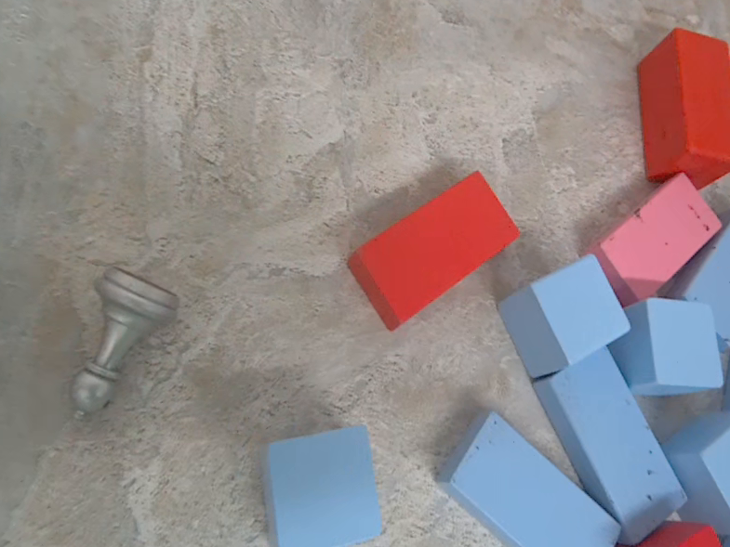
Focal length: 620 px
[request] Estimate how far from the lens pixel <542, 514> is.
[reply] 20.6 centimeters
[request] Depth to the lone blue cube at <322, 492>, please.
[reply] 17.8 centimeters
[request] Could you figure out which of pixel <213, 32> and the small silver pawn at <120, 349> is farther away?
[reply] Pixel <213, 32>
